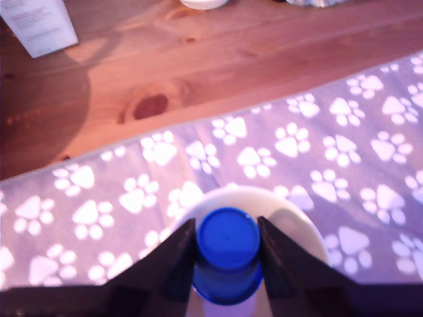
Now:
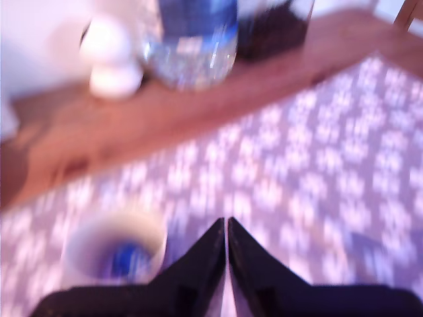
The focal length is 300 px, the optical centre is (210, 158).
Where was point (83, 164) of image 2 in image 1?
[159, 107]
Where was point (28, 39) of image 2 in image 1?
out of view
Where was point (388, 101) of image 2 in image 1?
out of view
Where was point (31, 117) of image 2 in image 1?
[91, 33]
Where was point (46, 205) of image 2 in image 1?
[113, 159]
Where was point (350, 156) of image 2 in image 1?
out of view
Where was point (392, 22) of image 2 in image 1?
out of view
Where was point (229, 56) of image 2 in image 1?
out of view
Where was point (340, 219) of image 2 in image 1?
out of view
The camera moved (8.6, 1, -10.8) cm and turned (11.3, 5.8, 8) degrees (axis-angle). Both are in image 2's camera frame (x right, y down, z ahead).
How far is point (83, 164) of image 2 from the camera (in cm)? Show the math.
Match in image 1: (159, 107)
Lens distortion: small
With the camera's turn undone = (159, 107) rotated by (-11.3, -5.8, -8) degrees = (125, 176)
Disparity in x = 125 - 83 = 42 px
Pixels from centre = 125 - 210 = -85 px
Depth = (focal length × move right - pixels from centre × move ahead) / disparity = (300 × 8.6 - (-85) × (-10.8)) / 42 = (2580 - 918) / 42 = 1662 / 42 = 39.6 cm
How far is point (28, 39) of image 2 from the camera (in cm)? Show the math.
Match in image 1: out of view, so can't triangulate
Depth by eye ≈ 45.7 cm
